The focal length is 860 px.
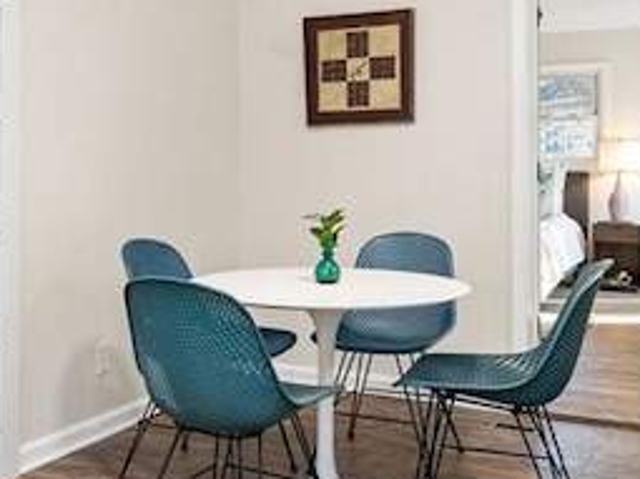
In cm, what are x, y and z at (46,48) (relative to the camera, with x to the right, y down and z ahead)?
(-106, -74, 318)

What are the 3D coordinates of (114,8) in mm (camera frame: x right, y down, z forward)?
(-891, -998, 3562)

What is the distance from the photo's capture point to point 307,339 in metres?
4.51

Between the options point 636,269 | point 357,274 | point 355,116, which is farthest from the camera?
point 636,269

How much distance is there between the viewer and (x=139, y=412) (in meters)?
3.86

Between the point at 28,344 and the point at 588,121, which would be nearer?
the point at 28,344

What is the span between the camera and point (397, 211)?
4309mm

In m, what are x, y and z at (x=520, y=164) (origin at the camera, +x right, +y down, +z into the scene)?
(0.91, -0.35, 4.02)

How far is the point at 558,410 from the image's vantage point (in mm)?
4128

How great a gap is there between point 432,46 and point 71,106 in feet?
5.90

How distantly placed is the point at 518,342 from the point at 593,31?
5.35 m

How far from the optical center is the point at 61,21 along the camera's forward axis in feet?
10.7

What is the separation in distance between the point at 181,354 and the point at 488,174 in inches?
92.9

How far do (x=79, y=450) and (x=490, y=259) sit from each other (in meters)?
2.02

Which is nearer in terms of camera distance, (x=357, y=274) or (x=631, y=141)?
(x=357, y=274)

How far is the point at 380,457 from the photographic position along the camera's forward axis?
11.1ft

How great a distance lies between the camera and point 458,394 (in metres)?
2.45

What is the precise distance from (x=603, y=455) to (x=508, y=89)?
1.62 metres

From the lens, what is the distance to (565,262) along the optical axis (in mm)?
7386

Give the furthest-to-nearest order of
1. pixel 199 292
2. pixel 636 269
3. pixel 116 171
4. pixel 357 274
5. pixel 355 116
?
pixel 636 269 → pixel 355 116 → pixel 116 171 → pixel 357 274 → pixel 199 292

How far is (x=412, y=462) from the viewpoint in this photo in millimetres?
3328

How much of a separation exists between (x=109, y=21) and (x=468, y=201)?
1.87 metres

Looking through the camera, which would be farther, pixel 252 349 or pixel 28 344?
pixel 28 344
